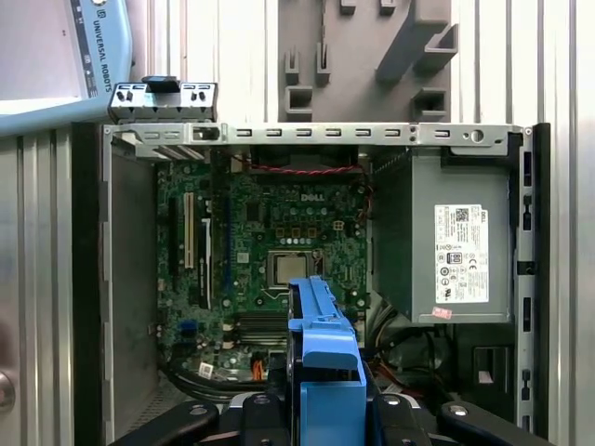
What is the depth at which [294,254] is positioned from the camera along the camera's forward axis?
1.390 ft

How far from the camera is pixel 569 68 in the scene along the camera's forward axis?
1.468 ft

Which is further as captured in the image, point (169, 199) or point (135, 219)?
point (169, 199)

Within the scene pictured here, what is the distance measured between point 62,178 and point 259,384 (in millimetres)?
337

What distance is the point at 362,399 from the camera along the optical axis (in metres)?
0.114

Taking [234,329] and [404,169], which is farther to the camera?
[234,329]

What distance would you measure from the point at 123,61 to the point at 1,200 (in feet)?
0.748

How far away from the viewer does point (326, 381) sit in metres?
0.117

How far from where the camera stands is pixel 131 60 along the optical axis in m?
0.408

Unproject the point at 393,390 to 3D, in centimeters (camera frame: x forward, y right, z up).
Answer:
(38.8, 10.2, -17.3)

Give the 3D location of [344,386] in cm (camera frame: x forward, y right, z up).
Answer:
(11.4, 1.4, -4.9)

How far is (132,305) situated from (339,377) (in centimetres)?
30.0

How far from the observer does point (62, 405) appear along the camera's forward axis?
445 mm

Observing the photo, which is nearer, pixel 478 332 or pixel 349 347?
pixel 349 347

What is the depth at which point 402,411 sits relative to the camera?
0.338 feet

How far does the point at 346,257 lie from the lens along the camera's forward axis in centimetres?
42.9

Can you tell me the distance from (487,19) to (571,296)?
35.8cm

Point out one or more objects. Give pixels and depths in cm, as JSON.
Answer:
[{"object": "blue bracket", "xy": [323, 357], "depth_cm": 11.2}, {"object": "motherboard", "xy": [270, 250], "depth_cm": 42.5}, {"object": "power supply", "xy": [456, 241], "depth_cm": 28.9}]
